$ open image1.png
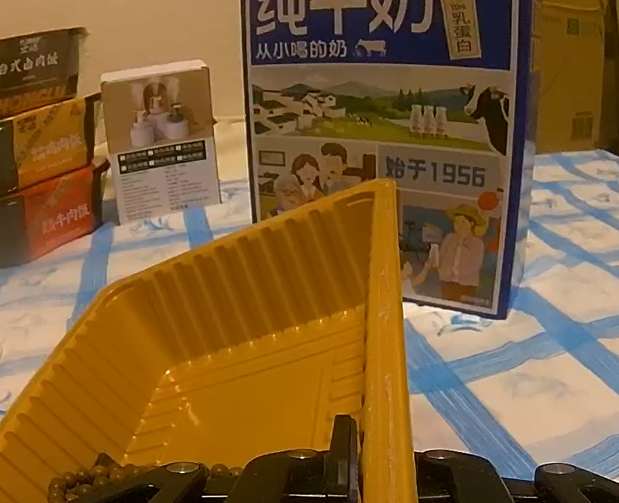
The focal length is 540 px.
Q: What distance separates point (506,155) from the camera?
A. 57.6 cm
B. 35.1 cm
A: B
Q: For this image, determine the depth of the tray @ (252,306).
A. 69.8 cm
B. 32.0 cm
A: B
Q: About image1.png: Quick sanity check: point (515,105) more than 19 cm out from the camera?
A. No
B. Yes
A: B
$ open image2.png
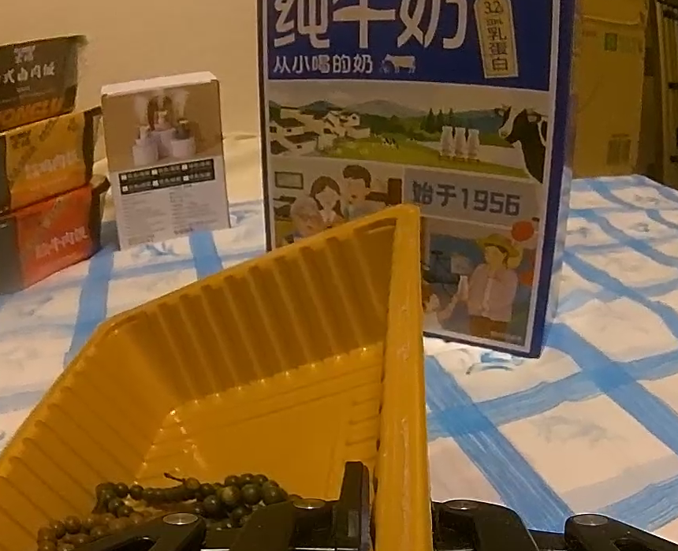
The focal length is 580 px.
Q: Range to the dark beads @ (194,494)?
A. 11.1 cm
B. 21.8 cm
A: B
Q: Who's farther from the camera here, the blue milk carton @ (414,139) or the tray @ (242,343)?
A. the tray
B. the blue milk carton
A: B
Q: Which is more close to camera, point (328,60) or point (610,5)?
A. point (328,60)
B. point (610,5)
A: A
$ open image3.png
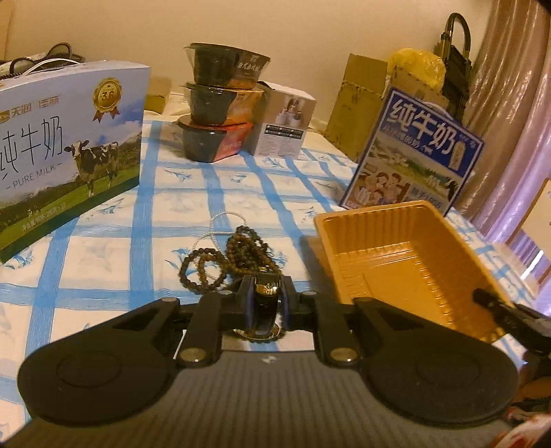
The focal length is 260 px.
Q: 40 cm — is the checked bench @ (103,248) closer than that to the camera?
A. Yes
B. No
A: A
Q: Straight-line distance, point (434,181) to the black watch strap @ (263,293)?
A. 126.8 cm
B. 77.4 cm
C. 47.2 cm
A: C
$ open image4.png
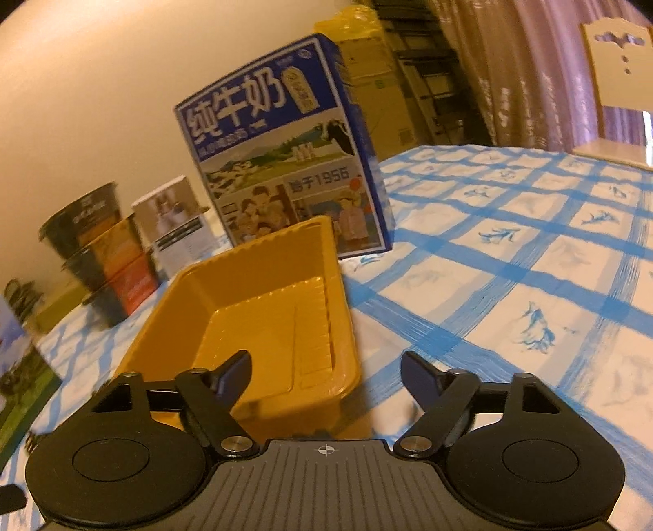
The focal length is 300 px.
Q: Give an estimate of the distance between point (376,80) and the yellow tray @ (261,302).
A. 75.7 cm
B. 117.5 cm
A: A
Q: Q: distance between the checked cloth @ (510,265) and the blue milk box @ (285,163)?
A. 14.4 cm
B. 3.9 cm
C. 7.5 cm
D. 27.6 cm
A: D
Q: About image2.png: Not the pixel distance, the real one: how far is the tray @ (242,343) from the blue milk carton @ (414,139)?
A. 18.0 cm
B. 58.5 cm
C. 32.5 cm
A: A
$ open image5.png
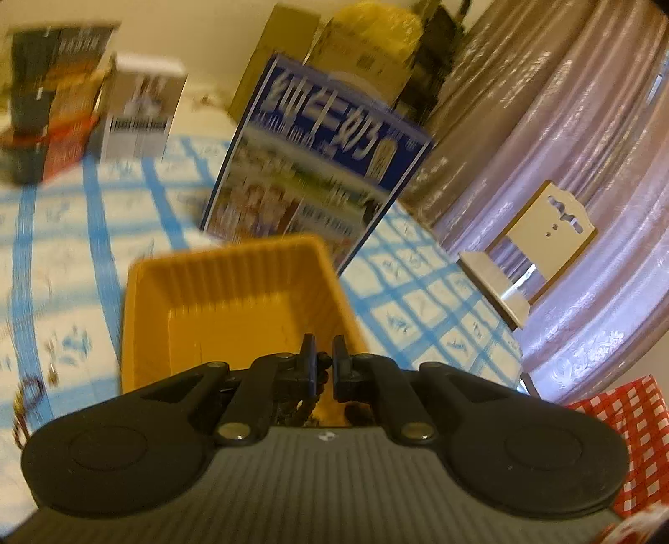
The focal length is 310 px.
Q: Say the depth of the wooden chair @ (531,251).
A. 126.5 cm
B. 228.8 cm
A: A
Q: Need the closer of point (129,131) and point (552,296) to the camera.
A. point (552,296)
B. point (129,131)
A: B
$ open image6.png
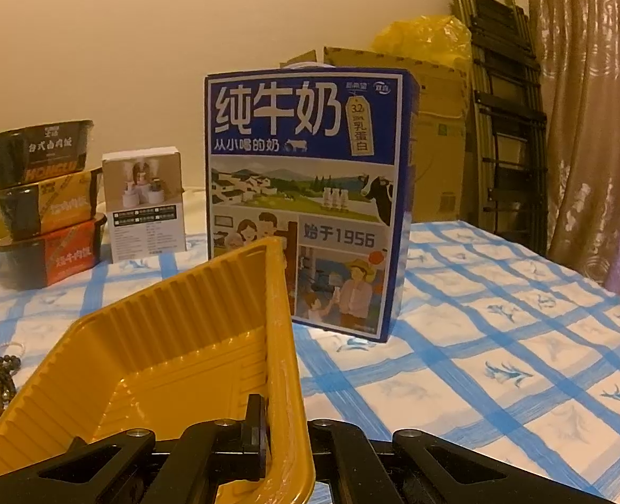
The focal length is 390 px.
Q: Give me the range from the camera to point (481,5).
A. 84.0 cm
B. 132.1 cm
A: B
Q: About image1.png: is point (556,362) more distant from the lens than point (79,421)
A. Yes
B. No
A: A
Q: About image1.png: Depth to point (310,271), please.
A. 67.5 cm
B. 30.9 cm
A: B
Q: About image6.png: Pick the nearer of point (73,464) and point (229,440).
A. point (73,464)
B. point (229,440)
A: A
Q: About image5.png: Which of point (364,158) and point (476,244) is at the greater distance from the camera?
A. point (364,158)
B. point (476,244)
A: B
